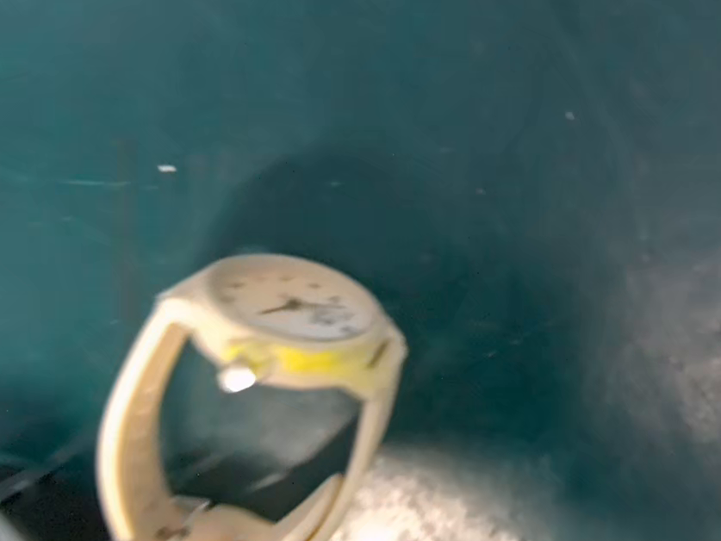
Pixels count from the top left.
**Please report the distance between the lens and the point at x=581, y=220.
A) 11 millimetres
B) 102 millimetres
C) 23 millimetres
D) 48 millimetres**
B) 102 millimetres

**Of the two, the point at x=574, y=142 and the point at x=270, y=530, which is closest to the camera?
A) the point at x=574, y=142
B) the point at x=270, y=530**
A) the point at x=574, y=142

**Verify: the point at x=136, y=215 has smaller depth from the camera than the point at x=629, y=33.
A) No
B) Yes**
A) No

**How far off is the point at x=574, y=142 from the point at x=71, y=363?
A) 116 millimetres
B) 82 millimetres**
A) 116 millimetres

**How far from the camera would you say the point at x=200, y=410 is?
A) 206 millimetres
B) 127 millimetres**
B) 127 millimetres

